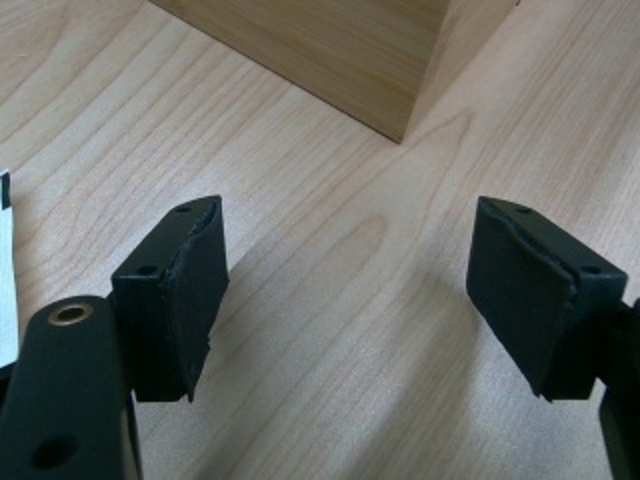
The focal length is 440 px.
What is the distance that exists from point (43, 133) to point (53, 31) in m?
0.043

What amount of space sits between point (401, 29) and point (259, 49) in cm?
5.2

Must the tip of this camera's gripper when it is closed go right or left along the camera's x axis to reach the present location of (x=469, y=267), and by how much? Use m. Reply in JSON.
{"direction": "right", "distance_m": 0.025}

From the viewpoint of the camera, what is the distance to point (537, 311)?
0.068 meters

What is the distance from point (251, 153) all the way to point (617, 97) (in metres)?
0.122

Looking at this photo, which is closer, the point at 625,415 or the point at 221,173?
the point at 625,415

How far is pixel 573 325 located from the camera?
6.2cm

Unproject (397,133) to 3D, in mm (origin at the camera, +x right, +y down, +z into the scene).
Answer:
(22, -30, 124)

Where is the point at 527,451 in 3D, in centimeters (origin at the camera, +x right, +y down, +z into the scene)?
(4.5, 4.6, 9.3)

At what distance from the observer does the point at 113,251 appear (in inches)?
4.22

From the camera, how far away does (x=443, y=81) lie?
125 millimetres

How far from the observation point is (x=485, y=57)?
147 millimetres

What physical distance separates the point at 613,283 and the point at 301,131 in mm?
90

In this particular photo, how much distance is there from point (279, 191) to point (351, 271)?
0.097ft

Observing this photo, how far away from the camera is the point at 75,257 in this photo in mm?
106

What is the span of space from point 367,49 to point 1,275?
0.334 feet

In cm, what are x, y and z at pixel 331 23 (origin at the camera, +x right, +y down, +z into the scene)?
(0.3, -5.5, 10.9)

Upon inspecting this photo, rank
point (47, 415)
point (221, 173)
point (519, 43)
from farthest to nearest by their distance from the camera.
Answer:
point (519, 43) > point (221, 173) > point (47, 415)

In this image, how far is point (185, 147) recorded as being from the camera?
122mm

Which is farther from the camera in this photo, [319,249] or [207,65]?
[207,65]

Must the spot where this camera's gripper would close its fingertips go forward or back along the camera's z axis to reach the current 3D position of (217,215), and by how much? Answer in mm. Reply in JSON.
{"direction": "back", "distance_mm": 23}

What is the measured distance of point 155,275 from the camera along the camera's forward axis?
0.065 metres

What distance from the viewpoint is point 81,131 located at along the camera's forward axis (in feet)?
0.403

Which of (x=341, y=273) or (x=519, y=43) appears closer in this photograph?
(x=341, y=273)

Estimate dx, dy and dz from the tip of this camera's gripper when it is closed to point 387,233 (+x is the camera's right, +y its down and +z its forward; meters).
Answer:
(0.008, -0.004, 0.003)

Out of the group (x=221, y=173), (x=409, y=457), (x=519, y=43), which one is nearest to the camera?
(x=409, y=457)

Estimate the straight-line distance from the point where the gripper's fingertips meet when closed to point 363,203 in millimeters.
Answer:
14
